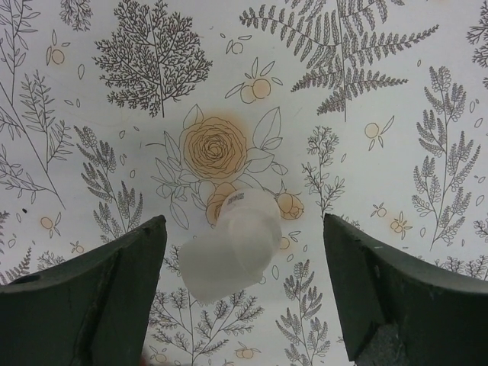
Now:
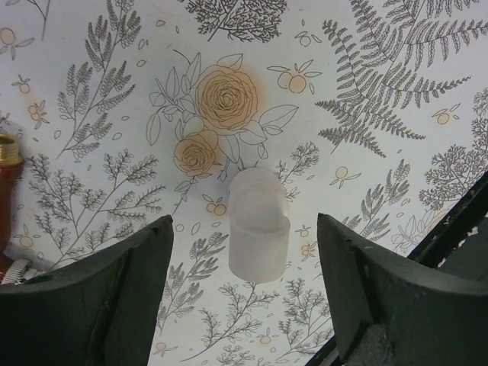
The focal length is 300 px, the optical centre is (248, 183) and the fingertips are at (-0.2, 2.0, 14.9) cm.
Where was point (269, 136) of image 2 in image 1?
[273, 151]
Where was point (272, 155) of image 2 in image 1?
[290, 164]
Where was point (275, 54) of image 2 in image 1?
[222, 81]
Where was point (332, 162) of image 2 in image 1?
[354, 128]
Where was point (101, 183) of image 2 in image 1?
[175, 283]
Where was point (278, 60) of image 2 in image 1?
[229, 83]
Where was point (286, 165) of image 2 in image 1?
[311, 164]
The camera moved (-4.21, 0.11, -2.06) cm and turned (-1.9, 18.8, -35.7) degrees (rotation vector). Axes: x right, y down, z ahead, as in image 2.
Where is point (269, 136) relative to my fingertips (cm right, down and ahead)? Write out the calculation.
In image 1: (273, 151)
Lens distortion: small
Corrected for the turn = (273, 151) rotated by (1.9, -18.8, 35.7) degrees = (197, 132)
Shift in x = 197 - 269 = -72 px
Pixels from centre = 197 - 248 = -51 px
Depth = (focal length × move right - pixels from centre × move ahead) / shift = (300 × (-4.21) - (-51) × (-2.06)) / (-72) = (-1263 - 105.06) / (-72) = -1368.06 / (-72) = 19.0 cm
Right of the camera = (x - centre x) × depth / focal length = (269 - 248) × 19.0 / 300 = 1.3 cm
Down from the camera = (y - centre y) × depth / focal length = (136 - 183) × 19.0 / 300 = -3.0 cm
Offset = (right, down, depth) - fingertips = (1.3, -3.0, 19.0) - (-0.2, 2.0, 14.9) = (1.5, -5.0, 4.1) cm
Would the fingertips close on that exact spot? no
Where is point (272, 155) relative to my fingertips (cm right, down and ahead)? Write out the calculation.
In image 1: (290, 164)
Lens distortion: small
Corrected for the turn = (290, 164) rotated by (1.9, -18.8, 35.7) degrees = (203, 153)
Shift in x = 203 - 272 = -69 px
Pixels from centre = 203 - 248 = -45 px
Depth = (focal length × move right - pixels from centre × move ahead) / shift = (300 × (-4.21) - (-45) × (-2.06)) / (-69) = (-1263 - 92.7) / (-69) = -1355.7 / (-69) = 19.6 cm
Right of the camera = (x - centre x) × depth / focal length = (272 - 248) × 19.6 / 300 = 1.6 cm
Down from the camera = (y - centre y) × depth / focal length = (155 - 183) × 19.6 / 300 = -1.8 cm
Offset = (right, down, depth) - fingertips = (1.6, -1.8, 19.6) - (-0.2, 2.0, 14.9) = (1.8, -3.8, 4.7) cm
Would the fingertips close on that exact spot? no
